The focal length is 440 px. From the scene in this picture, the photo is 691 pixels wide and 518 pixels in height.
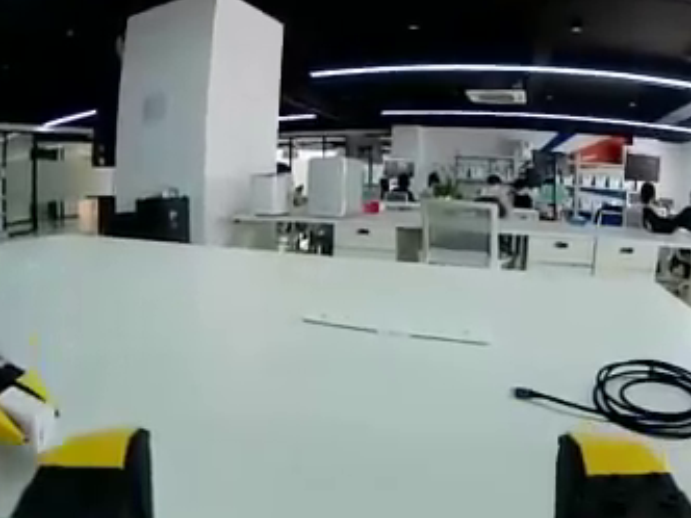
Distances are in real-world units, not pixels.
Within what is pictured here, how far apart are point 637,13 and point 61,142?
805.0cm

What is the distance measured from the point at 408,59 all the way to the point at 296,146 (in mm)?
1861

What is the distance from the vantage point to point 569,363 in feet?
1.687

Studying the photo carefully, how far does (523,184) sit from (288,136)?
3.244 m

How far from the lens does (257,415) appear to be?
40.2 centimetres

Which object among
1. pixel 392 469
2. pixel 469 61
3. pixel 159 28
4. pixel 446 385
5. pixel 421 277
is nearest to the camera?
pixel 392 469

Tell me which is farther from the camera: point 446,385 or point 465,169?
point 465,169

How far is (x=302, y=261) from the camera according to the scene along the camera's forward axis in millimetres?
1260

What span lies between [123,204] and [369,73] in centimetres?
343.4

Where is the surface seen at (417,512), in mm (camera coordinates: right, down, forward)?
(49, 175, 264)

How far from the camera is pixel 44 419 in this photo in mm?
264

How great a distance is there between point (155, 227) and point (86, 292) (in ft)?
7.361

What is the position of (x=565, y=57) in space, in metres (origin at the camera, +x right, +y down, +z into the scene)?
(2.592, -2.372, 4.338)

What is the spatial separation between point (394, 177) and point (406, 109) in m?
0.933

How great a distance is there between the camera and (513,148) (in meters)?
5.568

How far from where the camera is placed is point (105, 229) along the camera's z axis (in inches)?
135.15

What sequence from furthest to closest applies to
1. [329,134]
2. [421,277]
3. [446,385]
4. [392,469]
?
[329,134] → [421,277] → [446,385] → [392,469]

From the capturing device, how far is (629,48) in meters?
3.679

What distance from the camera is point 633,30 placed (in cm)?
321.9

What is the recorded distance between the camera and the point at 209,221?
123.00 inches

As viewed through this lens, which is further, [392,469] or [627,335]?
[627,335]

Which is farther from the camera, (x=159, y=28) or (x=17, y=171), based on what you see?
(x=17, y=171)

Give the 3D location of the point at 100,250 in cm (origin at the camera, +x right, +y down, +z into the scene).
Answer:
(-87.4, -2.5, 140.3)
